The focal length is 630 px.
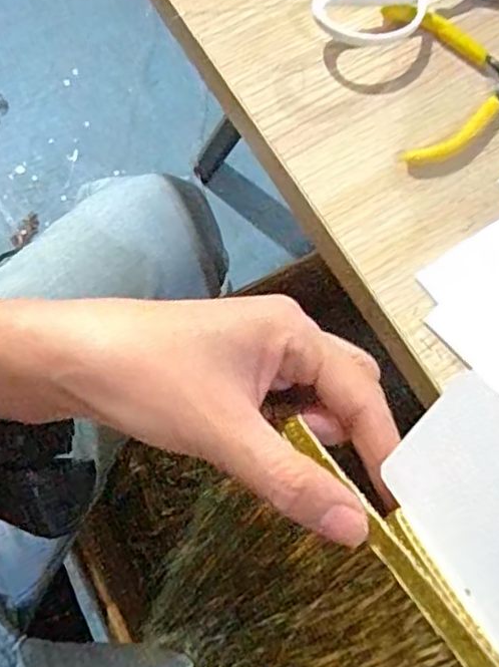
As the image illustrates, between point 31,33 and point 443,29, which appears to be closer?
point 443,29

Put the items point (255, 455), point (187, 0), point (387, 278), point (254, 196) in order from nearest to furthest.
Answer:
point (255, 455)
point (387, 278)
point (187, 0)
point (254, 196)

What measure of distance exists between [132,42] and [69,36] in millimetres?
123

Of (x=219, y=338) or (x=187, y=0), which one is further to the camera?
(x=187, y=0)

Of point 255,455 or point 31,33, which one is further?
point 31,33

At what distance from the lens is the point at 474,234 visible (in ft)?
1.096

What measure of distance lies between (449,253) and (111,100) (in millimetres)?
987

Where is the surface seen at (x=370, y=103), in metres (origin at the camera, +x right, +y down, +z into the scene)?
(0.067, -0.129, 0.353)

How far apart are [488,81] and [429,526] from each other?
262 millimetres

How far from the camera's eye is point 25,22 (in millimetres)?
1205

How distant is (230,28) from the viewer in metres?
0.357

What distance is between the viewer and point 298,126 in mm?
343

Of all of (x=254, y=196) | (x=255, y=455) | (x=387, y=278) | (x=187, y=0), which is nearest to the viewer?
(x=255, y=455)

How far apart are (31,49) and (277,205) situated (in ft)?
1.860

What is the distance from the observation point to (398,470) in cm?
22.7

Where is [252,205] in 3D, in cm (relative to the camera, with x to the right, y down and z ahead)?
(0.4, -23.1, 113.2)

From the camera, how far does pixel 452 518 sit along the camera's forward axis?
0.211m

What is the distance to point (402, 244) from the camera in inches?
13.02

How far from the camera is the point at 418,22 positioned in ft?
1.151

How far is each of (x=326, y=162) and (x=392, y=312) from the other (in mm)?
89

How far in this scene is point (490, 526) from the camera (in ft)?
0.662

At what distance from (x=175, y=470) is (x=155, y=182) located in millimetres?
249

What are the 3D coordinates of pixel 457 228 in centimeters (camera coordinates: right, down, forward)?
(10.9, -5.5, 33.4)
